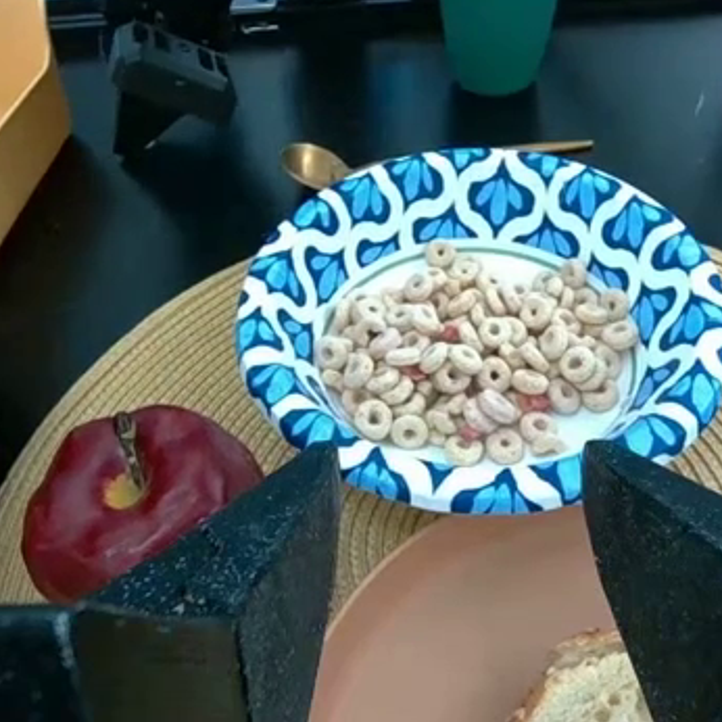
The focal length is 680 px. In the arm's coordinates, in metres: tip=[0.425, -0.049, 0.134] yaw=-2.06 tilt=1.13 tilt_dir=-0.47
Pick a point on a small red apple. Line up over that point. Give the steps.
Small red apple: at (134, 485)
Where the gripper would land: (457, 719)
Offset right in the picture ~ -0.081 m
Offset up in the picture ~ 0.034 m
Picture right, in the arm's axes = (cos(yaw), sin(yaw)) = (cos(-2.06), sin(-2.06)) = (-0.470, -0.883)
Picture up, in the arm's axes = (-sin(yaw), cos(yaw)) = (0.883, -0.470)
Move = offset right * picture right + offset up * picture up = -0.081 * (-0.470, -0.883) + 0.034 * (0.883, -0.470) = (0.068, 0.056) m
Target = tip + move = (0.425, -0.049) + (0.068, 0.056) = (0.493, 0.007) m
Length of the move = sqrt(0.068**2 + 0.056**2) = 0.088 m
Lined up to begin with (within 0.02 m)? 0.088 >= 0.02, so no
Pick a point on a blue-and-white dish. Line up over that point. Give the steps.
Blue-and-white dish: at (668, 286)
Where the gripper would land: (457, 719)
Offset right in the picture ~ 0.091 m
Offset up in the picture ~ 0.141 m
Picture right, in the arm's axes = (cos(yaw), sin(yaw)) = (cos(-2.06), sin(-2.06)) = (-0.470, -0.883)
Picture up, in the arm's axes = (-sin(yaw), cos(yaw)) = (0.883, -0.470)
Move = offset right * picture right + offset up * picture up = 0.091 * (-0.470, -0.883) + 0.141 * (0.883, -0.470) = (0.082, -0.147) m
Target = tip + move = (0.425, -0.049) + (0.082, -0.147) = (0.507, -0.196) m
Length of the move = sqrt(0.082**2 + (-0.147)**2) = 0.168 m
Lined up to begin with (within 0.02 m)? 0.168 >= 0.02, so no
